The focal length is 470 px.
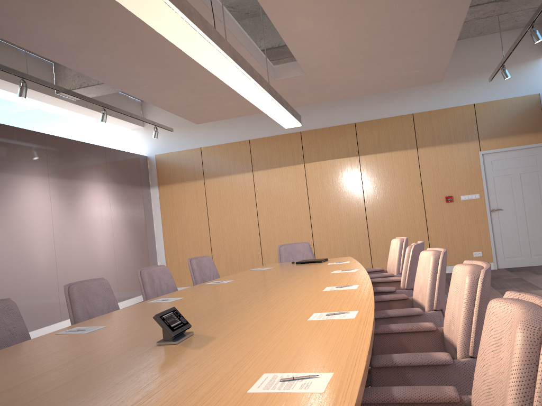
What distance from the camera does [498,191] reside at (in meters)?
8.51

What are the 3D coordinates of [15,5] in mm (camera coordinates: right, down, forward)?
(-1924, -1493, 3536)

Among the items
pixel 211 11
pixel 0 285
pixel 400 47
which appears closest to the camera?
pixel 211 11

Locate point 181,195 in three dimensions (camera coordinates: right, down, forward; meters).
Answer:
(-1.92, -0.15, 10.06)

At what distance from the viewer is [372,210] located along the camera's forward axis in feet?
29.6

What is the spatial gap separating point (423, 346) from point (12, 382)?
1922 mm

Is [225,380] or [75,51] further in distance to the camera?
[75,51]

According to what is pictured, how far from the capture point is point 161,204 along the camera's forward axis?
1017cm

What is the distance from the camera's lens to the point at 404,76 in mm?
6543

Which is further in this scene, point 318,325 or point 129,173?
point 129,173

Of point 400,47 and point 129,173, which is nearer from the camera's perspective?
point 400,47

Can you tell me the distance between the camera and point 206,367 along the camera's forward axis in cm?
169

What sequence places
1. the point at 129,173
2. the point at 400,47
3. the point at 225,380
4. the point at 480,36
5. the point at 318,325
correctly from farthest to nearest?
the point at 129,173 > the point at 480,36 > the point at 400,47 > the point at 318,325 > the point at 225,380

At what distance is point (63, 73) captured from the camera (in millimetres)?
7627

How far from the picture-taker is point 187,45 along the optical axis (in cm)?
290

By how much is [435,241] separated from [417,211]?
0.65m

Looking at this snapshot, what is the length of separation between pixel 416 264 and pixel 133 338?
95.1 inches

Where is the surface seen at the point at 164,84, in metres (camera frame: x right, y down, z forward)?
(-1.31, -1.45, 5.77)

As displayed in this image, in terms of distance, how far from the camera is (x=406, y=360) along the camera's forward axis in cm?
194

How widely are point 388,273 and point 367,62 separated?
2649mm

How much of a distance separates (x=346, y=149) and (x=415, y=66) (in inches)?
123

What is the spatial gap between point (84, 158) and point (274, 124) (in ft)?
12.1

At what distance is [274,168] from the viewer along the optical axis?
31.3 ft
